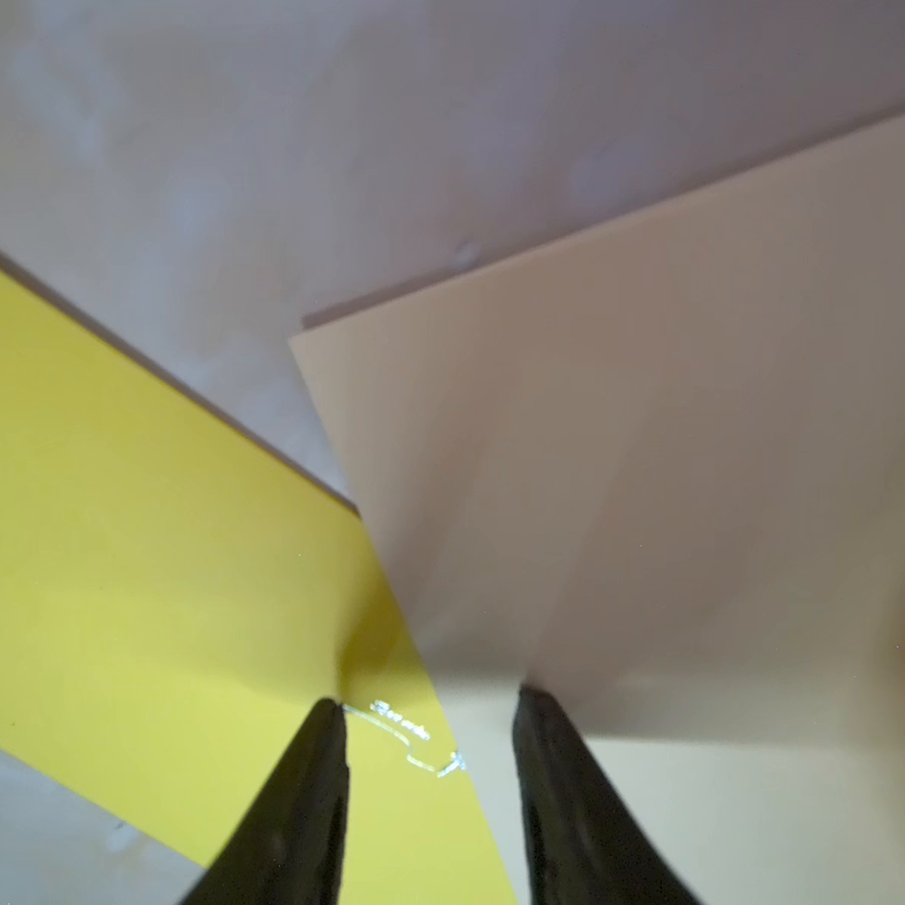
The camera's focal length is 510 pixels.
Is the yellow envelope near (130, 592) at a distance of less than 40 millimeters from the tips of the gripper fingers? No.
